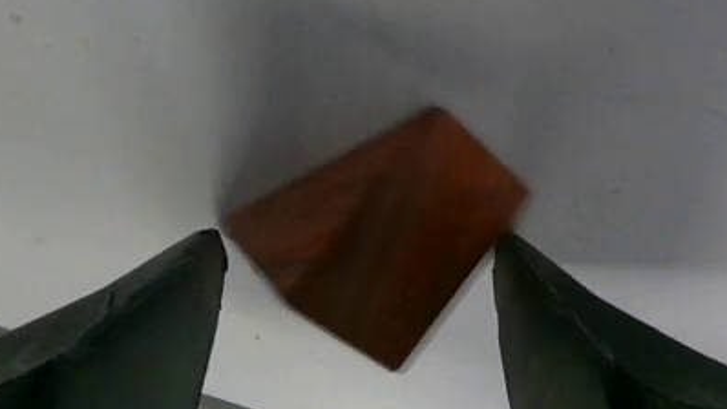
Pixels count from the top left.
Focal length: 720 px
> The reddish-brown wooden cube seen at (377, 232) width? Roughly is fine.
4 centimeters or so.
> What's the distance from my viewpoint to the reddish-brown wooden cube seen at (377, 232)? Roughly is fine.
Roughly 13 centimeters.
